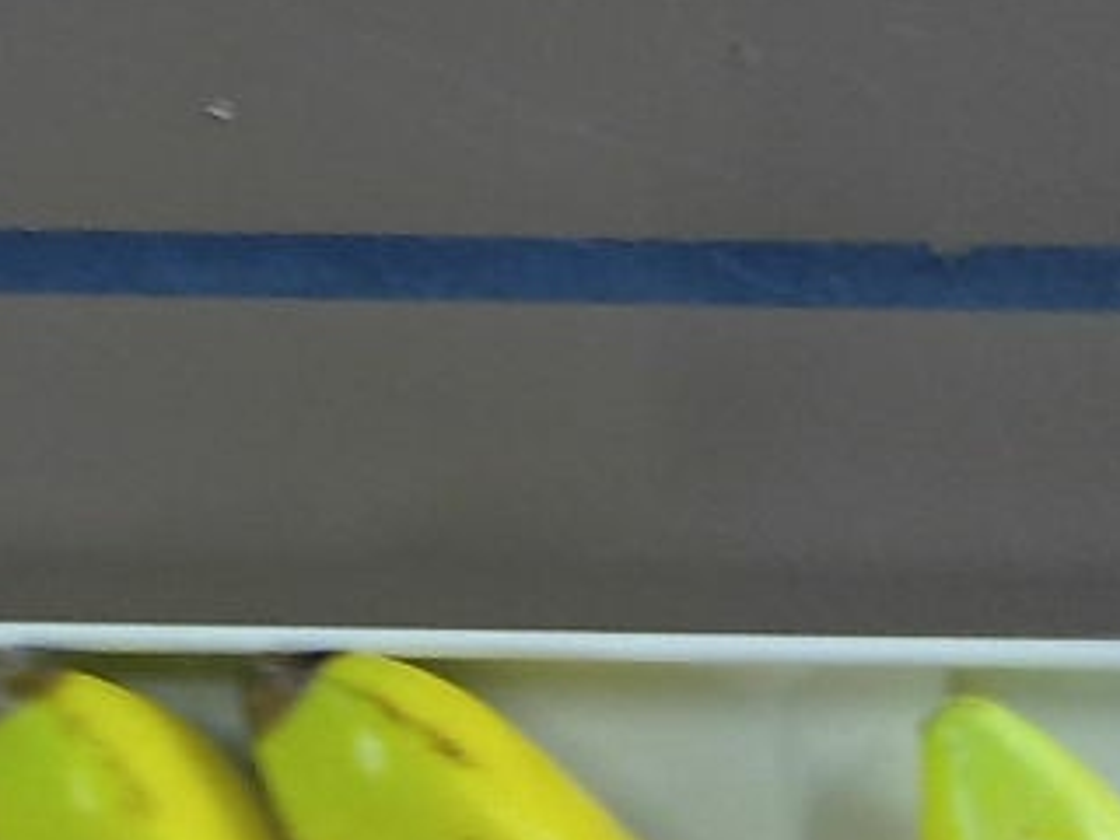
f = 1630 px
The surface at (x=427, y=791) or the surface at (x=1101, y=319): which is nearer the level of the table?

the surface at (x=1101, y=319)

